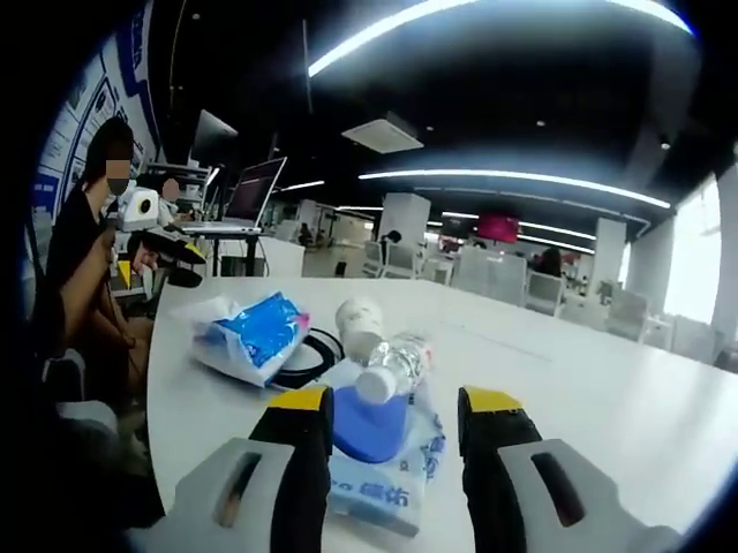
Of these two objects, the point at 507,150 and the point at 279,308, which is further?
the point at 507,150

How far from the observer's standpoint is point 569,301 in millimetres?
2273

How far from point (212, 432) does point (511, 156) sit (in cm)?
402.4

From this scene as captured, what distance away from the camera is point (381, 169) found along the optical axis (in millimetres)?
4557

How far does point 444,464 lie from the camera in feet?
0.521

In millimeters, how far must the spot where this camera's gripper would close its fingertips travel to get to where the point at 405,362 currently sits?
101

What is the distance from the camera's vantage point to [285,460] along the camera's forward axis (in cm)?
5.2

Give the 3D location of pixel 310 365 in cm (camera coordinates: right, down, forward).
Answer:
(-10.1, 10.5, 27.9)

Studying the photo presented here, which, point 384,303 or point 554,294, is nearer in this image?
point 384,303

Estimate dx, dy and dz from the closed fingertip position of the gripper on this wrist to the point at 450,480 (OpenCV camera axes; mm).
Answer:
(34, 102, 13)

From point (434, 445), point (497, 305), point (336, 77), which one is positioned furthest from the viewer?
point (336, 77)

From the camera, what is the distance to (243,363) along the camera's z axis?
18.4 cm

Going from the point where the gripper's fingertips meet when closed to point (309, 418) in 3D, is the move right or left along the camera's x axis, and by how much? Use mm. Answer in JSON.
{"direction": "left", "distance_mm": 42}

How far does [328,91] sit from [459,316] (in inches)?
125.61

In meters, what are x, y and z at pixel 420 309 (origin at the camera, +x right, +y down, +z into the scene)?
(0.078, 0.078, 0.673)

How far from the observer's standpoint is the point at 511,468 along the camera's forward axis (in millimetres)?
47

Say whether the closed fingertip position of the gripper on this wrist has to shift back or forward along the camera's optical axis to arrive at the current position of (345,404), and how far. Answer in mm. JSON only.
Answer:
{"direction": "forward", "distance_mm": 58}

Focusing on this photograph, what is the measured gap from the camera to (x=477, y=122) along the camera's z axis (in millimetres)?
2510

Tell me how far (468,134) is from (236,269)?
3.267 metres

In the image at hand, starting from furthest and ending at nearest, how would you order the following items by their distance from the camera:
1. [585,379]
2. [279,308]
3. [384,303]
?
[384,303] → [585,379] → [279,308]

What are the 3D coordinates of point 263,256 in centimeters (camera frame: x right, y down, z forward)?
(-113.6, -21.9, 194.0)

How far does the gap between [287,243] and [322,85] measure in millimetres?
2089

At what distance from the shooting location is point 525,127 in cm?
224.4

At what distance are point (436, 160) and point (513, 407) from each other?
4467mm

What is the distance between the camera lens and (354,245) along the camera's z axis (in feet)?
16.485

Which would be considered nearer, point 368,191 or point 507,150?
point 507,150

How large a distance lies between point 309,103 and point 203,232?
0.471 meters
